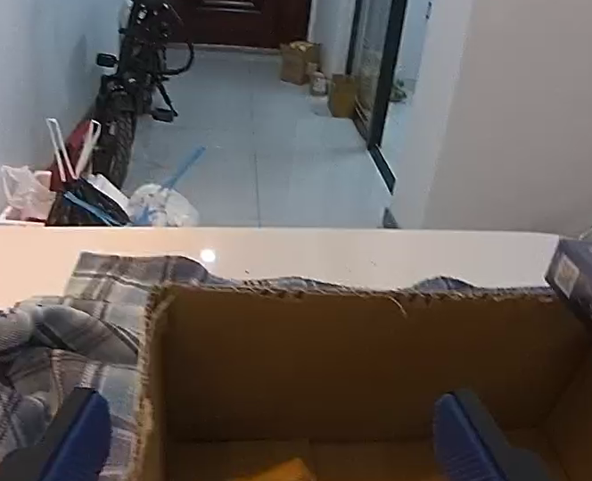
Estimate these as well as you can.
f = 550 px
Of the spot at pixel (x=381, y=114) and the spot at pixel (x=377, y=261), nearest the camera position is the spot at pixel (x=377, y=261).
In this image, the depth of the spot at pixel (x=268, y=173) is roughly 7 feet.
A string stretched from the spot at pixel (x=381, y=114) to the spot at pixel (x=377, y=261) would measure 7 feet.
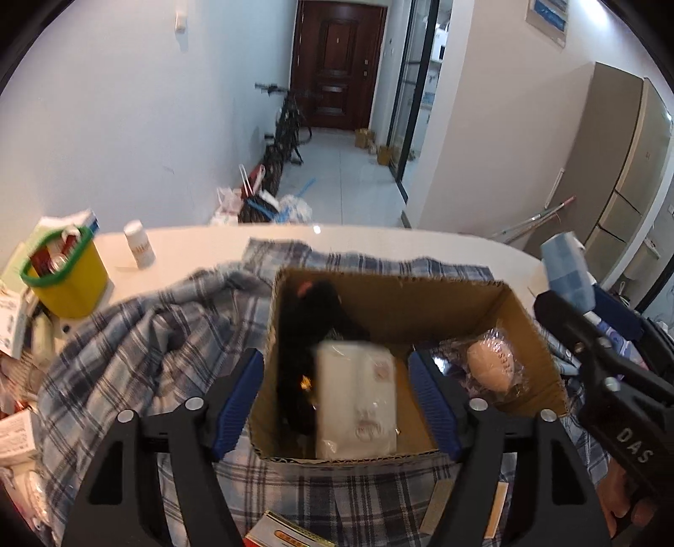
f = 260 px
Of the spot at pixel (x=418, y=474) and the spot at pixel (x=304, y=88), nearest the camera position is the spot at pixel (x=418, y=474).
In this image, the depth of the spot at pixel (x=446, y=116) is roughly 3 feet.
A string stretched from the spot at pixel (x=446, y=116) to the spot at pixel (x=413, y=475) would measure 5 feet.
